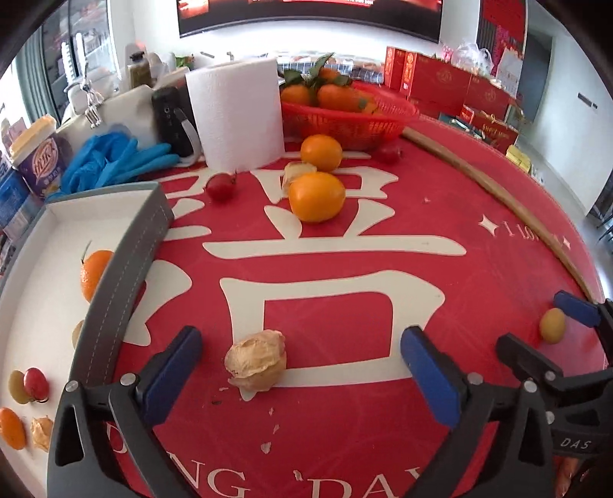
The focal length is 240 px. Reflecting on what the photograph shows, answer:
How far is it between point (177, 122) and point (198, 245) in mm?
146

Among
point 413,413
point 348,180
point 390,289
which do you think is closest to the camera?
point 413,413

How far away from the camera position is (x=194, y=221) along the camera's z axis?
0.536 feet

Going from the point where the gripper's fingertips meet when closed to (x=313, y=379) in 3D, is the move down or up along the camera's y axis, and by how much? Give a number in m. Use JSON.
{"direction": "down", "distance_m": 0.021}

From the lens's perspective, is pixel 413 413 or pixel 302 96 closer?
pixel 413 413

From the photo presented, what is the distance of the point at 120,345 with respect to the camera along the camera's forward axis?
104 mm

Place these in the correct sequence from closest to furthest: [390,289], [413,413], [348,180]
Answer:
[413,413] → [390,289] → [348,180]

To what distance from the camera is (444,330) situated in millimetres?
113

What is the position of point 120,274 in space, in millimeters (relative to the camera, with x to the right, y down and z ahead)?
(-103, 7, 106)

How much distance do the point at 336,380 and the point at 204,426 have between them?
0.069 metres

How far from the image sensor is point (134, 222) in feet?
0.379

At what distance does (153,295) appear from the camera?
12.6 centimetres

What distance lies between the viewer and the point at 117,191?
144mm

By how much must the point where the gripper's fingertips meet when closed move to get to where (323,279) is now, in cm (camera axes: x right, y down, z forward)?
(1.3, -2.4, 0.4)

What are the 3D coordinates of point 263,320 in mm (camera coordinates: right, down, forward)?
(-20, 31, 120)

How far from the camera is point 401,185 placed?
19.0cm

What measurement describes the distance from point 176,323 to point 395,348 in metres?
0.120

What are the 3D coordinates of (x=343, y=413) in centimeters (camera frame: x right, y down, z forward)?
(2.0, 7.0, 9.1)

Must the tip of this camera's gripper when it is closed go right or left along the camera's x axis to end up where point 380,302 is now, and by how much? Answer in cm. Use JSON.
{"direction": "right", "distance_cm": 4.5}

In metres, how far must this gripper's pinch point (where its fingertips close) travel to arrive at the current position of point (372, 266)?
0.055

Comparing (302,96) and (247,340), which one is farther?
(302,96)

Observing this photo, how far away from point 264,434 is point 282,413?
0.54 inches

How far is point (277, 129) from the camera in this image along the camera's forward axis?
0.621ft

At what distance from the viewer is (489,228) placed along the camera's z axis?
16.3 centimetres

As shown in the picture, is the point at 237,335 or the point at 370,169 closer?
the point at 237,335

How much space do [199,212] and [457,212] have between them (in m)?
0.218

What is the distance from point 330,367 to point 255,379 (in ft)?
0.123
